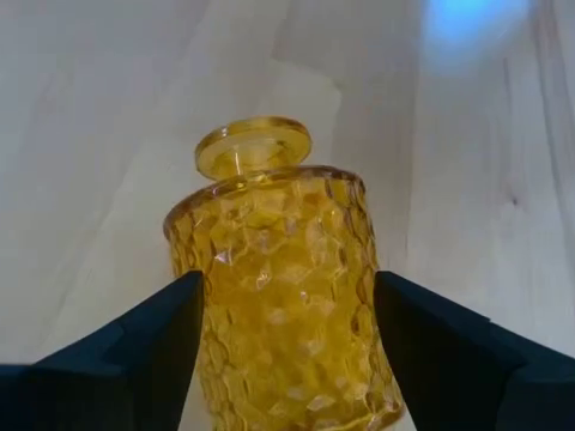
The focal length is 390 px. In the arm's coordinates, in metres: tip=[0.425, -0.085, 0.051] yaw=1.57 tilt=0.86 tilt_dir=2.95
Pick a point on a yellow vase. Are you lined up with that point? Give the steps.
Yellow vase: at (270, 229)
Where the gripper would land if lowered vertically: (287, 287)
Offset right in the picture ~ -0.007 m
Offset up in the picture ~ 0.013 m
Picture right, in the arm's axes = (cos(yaw), sin(yaw)) = (cos(1.57), sin(1.57)) = (0.001, 1.000)
Picture up, in the arm's axes = (-sin(yaw), cos(yaw)) = (-1.000, 0.001)
Move = offset right * picture right + offset up * picture up = -0.007 * (0.001, 1.000) + 0.013 * (-1.000, 0.001) = (-0.013, -0.007) m
New position = tip + move = (0.425, -0.085) + (-0.013, -0.007) = (0.412, -0.092) m
Length of the move = sqrt((-0.013)**2 + (-0.007)**2) = 0.015 m
Lined up (within 0.02 m)? 0.015 < 0.02, so yes
